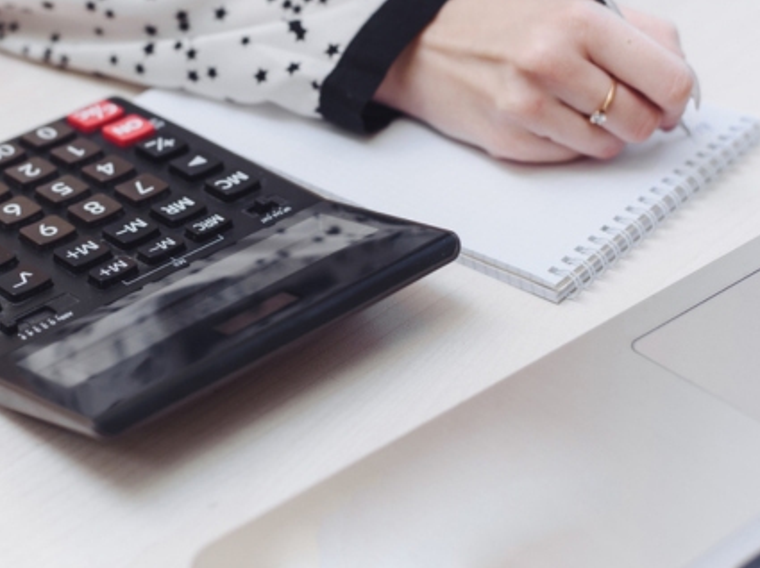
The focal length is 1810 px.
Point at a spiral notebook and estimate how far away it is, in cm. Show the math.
Location: (480, 188)
Opposite edges: (142, 102), (689, 199)
Span in the image = √((689 - 142)² + (199 - 102)²) = 556 px
Physical span ≈ 18.3 cm
Distance = focal length · physical span / span in the image = 1810 · 18.3 / 556 = 59.6 cm
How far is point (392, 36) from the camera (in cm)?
63.6
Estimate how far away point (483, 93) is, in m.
0.611
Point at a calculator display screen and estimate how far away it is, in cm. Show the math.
Location: (195, 306)
Opposite edges: (42, 377), (374, 227)
Span in the image = √((374 - 42)² + (377 - 227)²) = 364 px
Physical span ≈ 10.2 cm
Distance = focal length · physical span / span in the image = 1810 · 10.2 / 364 = 50.7 cm
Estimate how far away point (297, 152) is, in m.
0.627
